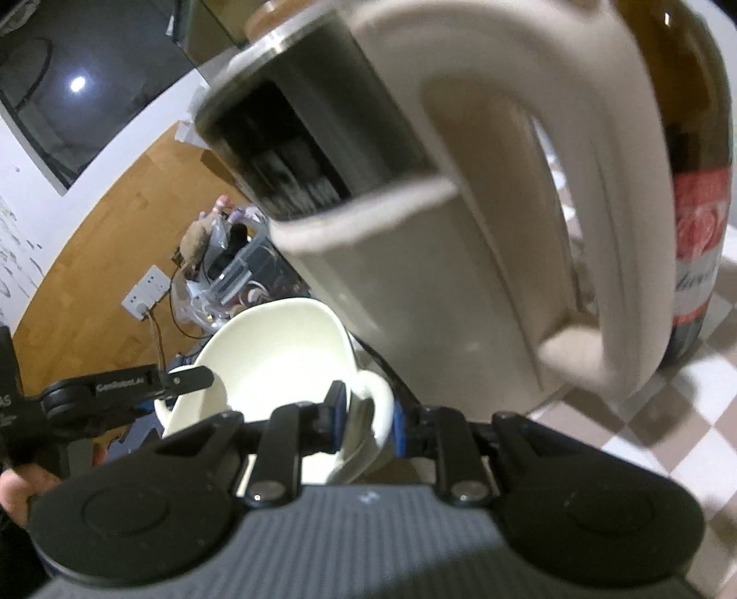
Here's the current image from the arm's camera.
I'm wondering how far the beige electric kettle located at (x=438, y=230) is from point (x=213, y=285).

Around 0.625 metres, point to point.

